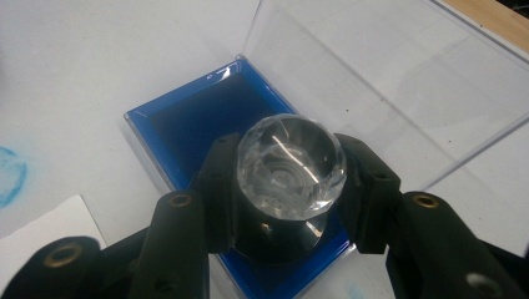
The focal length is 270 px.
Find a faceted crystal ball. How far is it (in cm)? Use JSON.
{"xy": [291, 163], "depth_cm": 8.6}
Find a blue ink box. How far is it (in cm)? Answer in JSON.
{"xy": [212, 109], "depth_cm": 16.6}
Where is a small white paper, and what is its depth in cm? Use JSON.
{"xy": [66, 221], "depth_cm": 14.1}
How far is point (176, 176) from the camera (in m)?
0.14
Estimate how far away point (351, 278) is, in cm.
14.0
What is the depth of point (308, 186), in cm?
8.4
